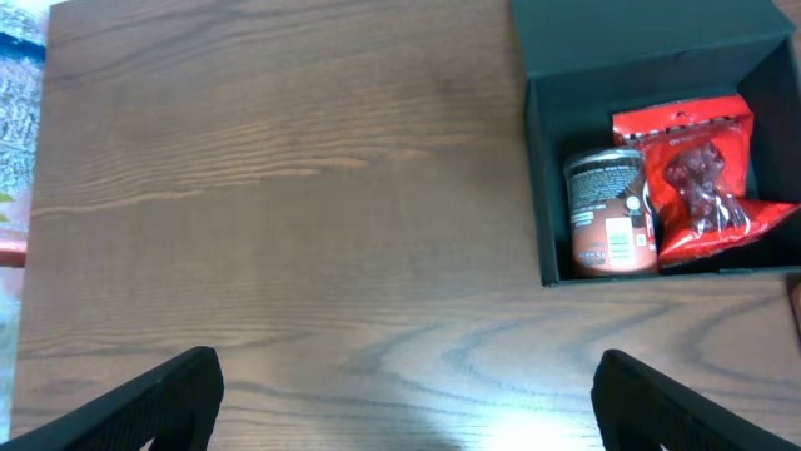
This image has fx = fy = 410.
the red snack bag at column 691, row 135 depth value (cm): 34.8
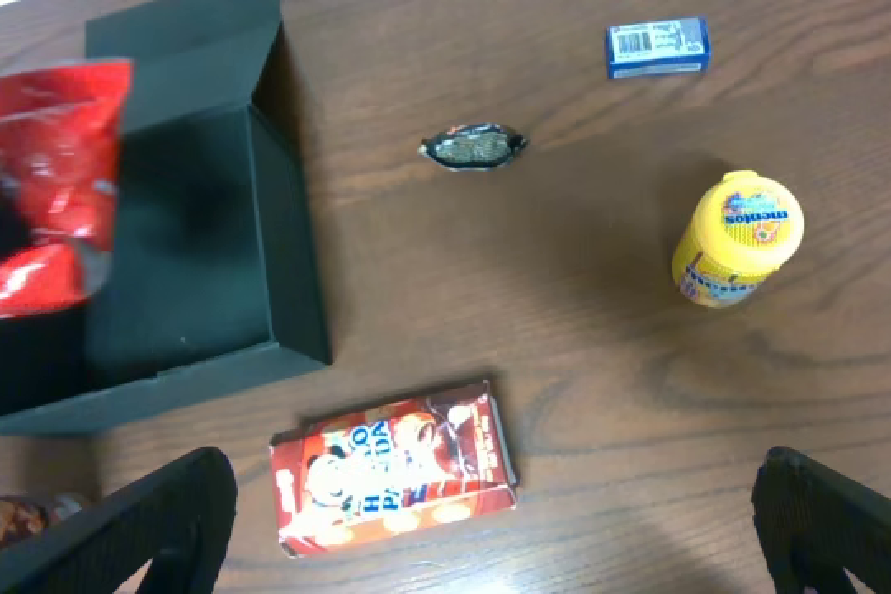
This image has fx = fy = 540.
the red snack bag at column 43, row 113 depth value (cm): 26.6
